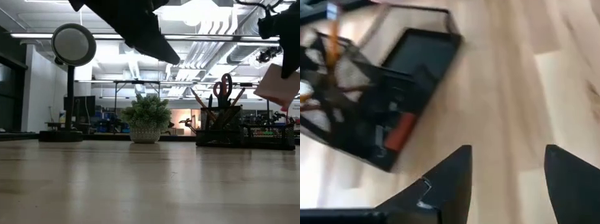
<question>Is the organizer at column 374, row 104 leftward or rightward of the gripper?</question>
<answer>left</answer>
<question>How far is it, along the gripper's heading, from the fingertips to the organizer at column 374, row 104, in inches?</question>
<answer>8.4</answer>
